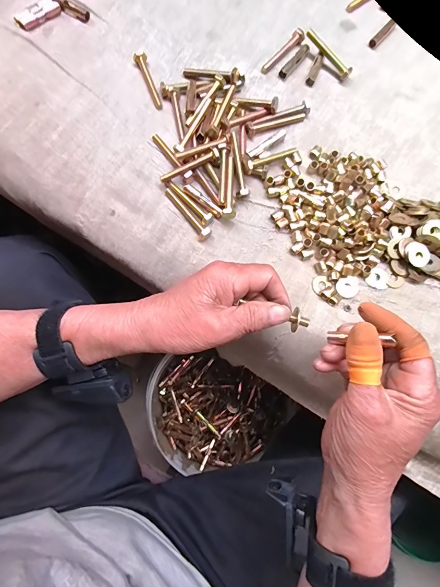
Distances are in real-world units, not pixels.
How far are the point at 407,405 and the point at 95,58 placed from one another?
1.509 ft

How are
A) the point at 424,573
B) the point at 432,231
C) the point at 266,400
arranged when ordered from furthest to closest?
the point at 424,573, the point at 266,400, the point at 432,231

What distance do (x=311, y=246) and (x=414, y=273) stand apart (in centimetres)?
10.9

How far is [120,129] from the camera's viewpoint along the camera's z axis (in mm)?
337

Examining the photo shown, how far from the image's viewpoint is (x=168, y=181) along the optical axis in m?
0.317

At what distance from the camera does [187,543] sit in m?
0.363

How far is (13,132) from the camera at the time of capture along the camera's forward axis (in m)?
0.325

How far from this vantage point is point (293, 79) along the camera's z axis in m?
0.346

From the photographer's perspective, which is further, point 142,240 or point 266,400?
point 266,400

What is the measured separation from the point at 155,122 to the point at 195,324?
0.810 feet

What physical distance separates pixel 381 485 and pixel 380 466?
0.054 feet

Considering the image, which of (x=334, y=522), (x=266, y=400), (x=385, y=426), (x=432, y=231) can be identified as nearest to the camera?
(x=385, y=426)

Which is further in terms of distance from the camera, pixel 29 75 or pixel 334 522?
pixel 29 75

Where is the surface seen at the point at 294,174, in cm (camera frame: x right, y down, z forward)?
(7.8, -12.6, 32.4)

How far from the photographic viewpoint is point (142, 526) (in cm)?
32.4

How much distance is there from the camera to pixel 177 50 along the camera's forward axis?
0.357 m

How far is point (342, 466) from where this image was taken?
217 mm

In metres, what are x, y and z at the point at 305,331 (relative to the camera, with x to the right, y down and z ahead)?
(0.083, 0.037, 0.300)

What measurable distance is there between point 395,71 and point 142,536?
1.915 feet

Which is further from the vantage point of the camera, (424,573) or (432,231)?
(424,573)

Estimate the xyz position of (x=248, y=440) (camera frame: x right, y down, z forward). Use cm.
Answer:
(5.5, 27.7, 57.9)

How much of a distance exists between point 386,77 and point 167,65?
25.1 cm

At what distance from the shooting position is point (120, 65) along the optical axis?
351 millimetres
